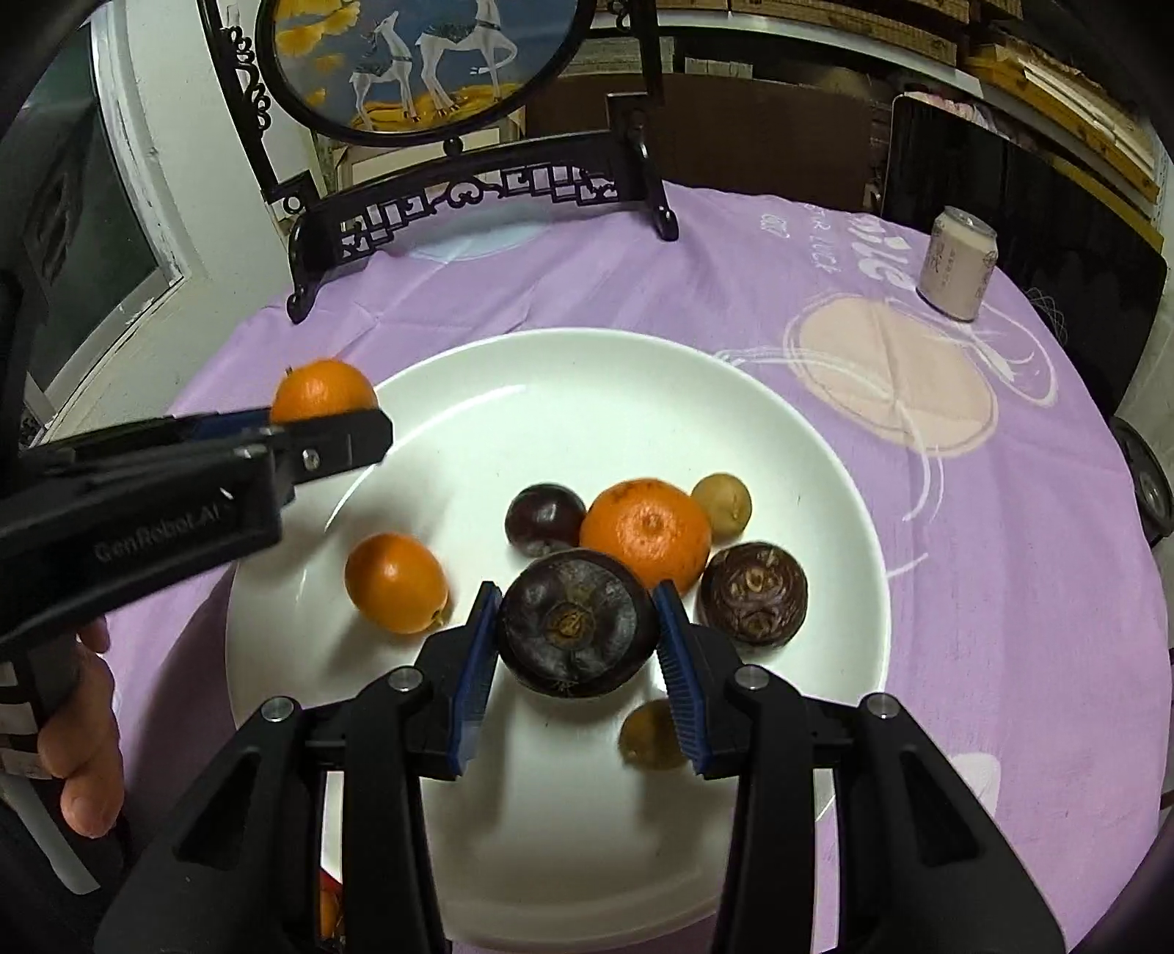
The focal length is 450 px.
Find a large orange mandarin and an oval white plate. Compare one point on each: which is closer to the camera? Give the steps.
Large orange mandarin: pixel (650, 525), depth ≈ 14.4 cm
Oval white plate: pixel (556, 846), depth ≈ 11.1 cm
Comparison: 11.1 < 14.4
Closer to the camera: oval white plate
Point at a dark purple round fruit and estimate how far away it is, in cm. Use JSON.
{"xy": [577, 621], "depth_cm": 10.7}
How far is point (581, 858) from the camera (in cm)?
10.8
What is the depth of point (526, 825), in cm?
11.7
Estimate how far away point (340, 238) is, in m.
0.382
